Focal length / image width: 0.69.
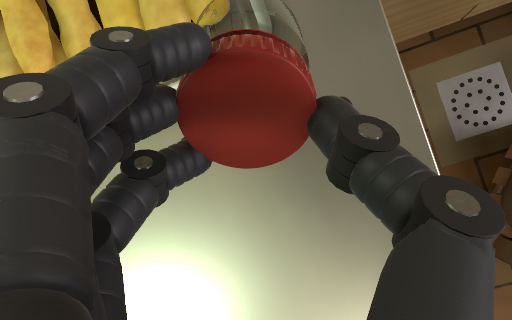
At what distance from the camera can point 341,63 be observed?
0.970 feet

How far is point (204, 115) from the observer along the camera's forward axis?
0.419 ft

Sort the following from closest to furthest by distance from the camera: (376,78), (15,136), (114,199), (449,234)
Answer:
(15,136) → (449,234) → (114,199) → (376,78)

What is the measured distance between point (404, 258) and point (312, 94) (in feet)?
0.208

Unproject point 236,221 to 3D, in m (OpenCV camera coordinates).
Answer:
(-0.017, 0.054, 0.312)

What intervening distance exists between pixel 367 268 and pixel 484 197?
218 mm

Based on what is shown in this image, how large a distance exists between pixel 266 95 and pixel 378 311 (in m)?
0.076

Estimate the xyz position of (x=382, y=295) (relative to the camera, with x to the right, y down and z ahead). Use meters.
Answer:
(0.027, 0.029, 0.076)

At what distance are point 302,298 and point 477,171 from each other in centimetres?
94.4

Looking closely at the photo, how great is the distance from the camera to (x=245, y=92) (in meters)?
0.122

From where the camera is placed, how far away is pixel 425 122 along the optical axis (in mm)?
1049

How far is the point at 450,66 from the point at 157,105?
3.684 feet

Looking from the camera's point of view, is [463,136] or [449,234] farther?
[463,136]

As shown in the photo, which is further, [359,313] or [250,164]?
[359,313]

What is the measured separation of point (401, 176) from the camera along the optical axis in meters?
0.099

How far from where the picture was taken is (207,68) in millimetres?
116

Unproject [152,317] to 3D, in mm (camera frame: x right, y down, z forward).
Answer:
(-95, 144, 326)

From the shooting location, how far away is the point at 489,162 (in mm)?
1022

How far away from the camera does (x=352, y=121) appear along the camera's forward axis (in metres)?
0.116

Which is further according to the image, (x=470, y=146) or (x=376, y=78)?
(x=470, y=146)

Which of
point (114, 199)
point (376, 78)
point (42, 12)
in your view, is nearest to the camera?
point (114, 199)

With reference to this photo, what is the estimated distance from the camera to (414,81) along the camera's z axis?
41.43 inches

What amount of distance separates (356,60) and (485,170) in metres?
0.938
